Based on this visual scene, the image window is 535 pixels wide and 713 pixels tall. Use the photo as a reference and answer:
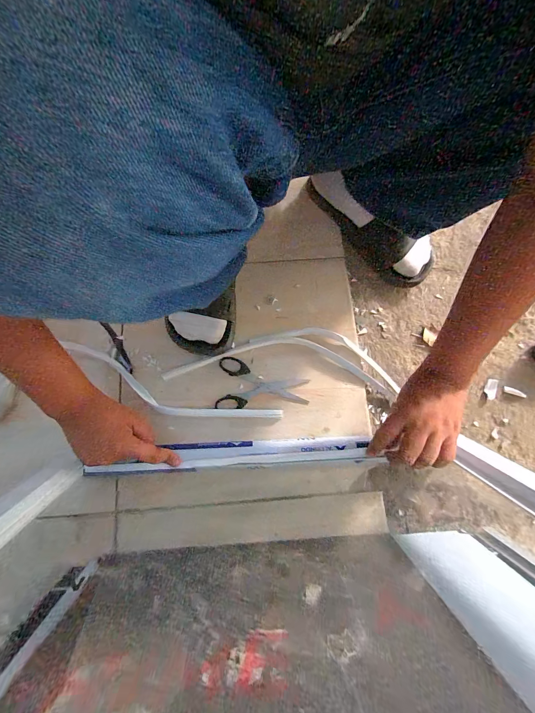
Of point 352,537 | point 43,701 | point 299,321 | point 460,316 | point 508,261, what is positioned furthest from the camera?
point 299,321

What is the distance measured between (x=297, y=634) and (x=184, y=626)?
0.115m

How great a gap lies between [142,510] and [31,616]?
0.500 feet

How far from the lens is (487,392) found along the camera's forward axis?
0.523 metres

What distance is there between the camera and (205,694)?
250 mm

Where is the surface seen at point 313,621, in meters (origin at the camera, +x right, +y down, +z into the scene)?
(0.045, 0.267, 0.310)

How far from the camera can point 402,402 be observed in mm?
423

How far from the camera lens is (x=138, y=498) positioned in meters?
0.463

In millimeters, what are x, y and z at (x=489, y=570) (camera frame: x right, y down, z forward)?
(276, 267, 389)

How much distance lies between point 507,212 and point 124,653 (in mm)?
574

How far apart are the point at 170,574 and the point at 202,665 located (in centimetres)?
12.8

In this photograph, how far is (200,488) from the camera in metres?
0.484

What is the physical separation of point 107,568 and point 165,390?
0.245m

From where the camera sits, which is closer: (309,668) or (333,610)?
(309,668)

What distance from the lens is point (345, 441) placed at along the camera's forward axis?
45.6 cm

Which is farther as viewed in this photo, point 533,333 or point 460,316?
point 533,333

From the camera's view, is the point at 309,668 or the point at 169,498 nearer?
the point at 309,668

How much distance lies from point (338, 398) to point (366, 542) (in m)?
0.203

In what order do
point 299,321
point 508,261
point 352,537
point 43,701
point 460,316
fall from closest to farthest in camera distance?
1. point 43,701
2. point 508,261
3. point 460,316
4. point 352,537
5. point 299,321

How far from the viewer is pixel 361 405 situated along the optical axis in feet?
1.626

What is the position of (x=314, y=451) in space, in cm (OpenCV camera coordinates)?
(6.9, 14.2, 45.4)

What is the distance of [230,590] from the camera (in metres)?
0.359

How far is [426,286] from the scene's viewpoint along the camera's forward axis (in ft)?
1.849
